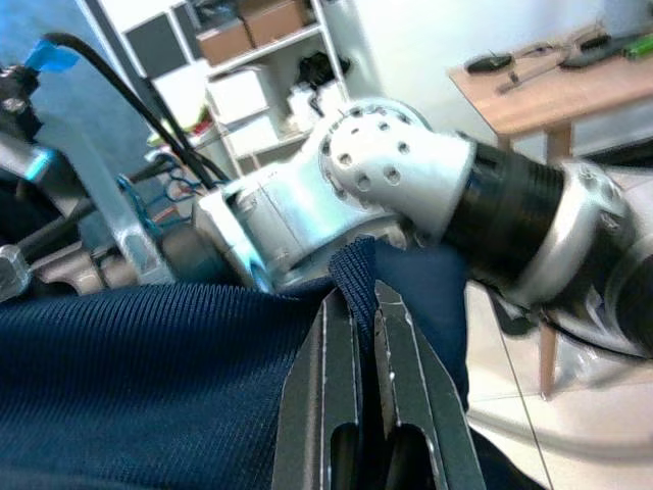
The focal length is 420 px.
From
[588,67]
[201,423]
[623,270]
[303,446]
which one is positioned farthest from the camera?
[588,67]

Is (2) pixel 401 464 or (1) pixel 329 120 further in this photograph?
(1) pixel 329 120

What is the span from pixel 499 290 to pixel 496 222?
0.142ft

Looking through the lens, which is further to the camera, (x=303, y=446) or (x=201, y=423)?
(x=201, y=423)

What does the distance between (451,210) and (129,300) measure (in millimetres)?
133

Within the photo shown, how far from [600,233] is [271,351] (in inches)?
5.67

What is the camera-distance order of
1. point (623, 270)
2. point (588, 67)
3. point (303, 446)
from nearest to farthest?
point (303, 446), point (623, 270), point (588, 67)

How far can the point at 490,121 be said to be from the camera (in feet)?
2.695

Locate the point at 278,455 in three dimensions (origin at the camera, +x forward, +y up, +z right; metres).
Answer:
(0.060, -0.031, -0.007)

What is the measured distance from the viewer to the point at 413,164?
180 millimetres

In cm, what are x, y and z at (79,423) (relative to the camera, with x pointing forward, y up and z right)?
(9.7, -4.3, -5.9)

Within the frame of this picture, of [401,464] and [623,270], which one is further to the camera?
[623,270]

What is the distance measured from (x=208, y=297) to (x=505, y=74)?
1043 millimetres

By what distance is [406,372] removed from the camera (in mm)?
70

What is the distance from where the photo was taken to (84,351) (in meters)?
0.094

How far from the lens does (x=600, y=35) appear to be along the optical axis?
0.905 meters

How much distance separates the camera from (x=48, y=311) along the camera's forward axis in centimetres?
9.6

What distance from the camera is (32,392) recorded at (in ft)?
0.319

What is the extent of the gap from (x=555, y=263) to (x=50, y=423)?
0.591 ft

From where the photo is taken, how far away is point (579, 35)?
38.19 inches

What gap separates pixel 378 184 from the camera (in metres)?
0.184

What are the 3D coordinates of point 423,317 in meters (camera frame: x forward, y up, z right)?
(0.105, -0.019, 0.024)

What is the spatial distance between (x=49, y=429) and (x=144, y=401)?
0.076 feet
